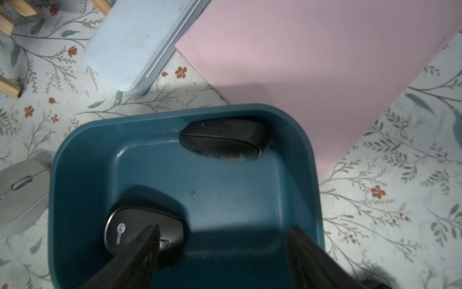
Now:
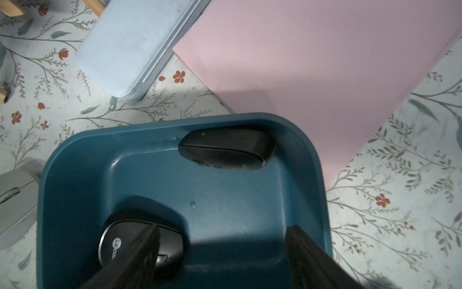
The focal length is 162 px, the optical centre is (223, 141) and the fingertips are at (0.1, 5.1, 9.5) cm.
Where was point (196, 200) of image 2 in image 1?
[196, 189]
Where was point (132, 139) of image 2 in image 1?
[136, 130]
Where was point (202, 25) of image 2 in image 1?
[203, 23]
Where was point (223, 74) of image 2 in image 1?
[223, 69]
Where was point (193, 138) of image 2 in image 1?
[193, 129]
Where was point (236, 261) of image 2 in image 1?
[234, 248]
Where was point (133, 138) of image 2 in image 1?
[137, 129]
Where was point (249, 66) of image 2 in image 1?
[248, 62]
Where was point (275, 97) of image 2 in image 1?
[274, 92]
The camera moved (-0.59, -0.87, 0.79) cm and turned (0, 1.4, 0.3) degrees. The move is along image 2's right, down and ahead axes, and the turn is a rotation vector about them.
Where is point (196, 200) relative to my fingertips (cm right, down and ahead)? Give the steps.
Match in image 1: (196, 189)
Lens distortion: small, but non-square pixels can throw off triangulation
Depth ≈ 19.8 cm
Right of the camera ≈ -3.4 cm
Down from the camera ≈ 6.7 cm
Offset = (right, down, depth) - fingertips = (-3.4, 6.7, 19.8) - (0.1, 5.1, 9.5) = (-3.5, 1.6, 10.3) cm
Between the fingers? no
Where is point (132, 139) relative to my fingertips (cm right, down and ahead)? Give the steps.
Match in image 1: (136, 130)
Lens distortion: small
Corrected for the turn = (136, 130) rotated by (0, -1.4, -0.3) degrees = (131, 130)
Disparity in y = 130 - 139 = -9 px, too small to triangulate
Depth ≈ 16.8 cm
Right of the camera = (x - centre x) · depth / focal length = (132 - 223) · 16.8 / 162 = -9.4 cm
Down from the camera = (y - centre y) · depth / focal length = (139 - 141) · 16.8 / 162 = -0.2 cm
Offset = (right, down, depth) - fingertips = (-9.4, -0.2, 16.8) - (0.1, 5.1, 9.5) = (-9.5, -5.3, 7.3) cm
Between the fingers? no
